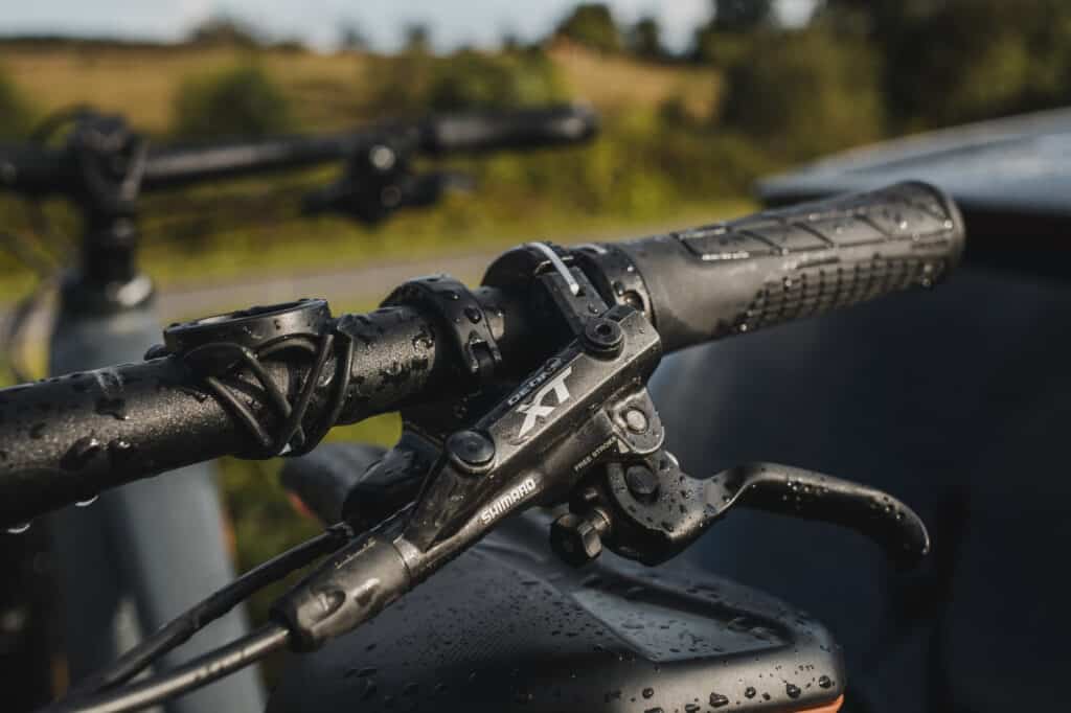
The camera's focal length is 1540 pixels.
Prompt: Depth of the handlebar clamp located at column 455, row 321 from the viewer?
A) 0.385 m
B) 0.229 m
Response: A) 0.385 m

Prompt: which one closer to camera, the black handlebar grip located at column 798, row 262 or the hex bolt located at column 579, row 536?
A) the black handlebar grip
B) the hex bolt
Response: B) the hex bolt

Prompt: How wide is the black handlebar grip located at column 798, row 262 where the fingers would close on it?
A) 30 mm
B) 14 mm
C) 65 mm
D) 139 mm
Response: A) 30 mm

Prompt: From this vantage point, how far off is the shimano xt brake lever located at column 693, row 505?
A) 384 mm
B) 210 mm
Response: A) 384 mm

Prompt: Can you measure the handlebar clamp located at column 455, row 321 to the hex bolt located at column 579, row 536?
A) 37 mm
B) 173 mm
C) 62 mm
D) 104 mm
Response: C) 62 mm

